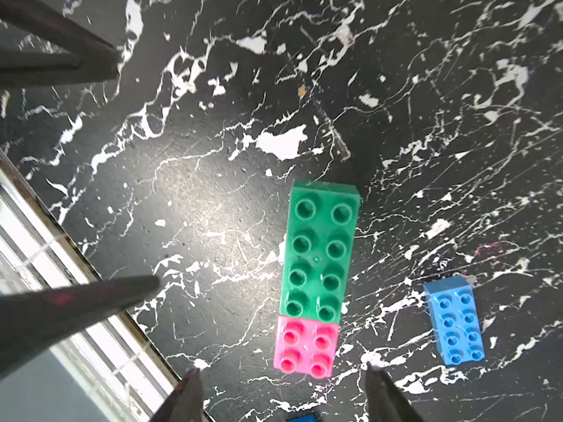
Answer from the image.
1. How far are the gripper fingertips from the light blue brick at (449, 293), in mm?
197 mm.
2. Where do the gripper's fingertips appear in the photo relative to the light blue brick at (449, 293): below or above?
Below.
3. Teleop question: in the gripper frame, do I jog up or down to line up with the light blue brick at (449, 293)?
Down.
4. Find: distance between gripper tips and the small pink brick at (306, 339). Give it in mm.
61 mm.
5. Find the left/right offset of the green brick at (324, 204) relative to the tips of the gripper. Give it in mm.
Right 15 mm.
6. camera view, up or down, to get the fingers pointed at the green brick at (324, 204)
Up.
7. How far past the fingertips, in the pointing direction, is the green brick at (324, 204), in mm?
60 mm.
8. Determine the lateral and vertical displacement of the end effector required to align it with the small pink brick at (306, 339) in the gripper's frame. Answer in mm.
Right 9 mm, down 35 mm.
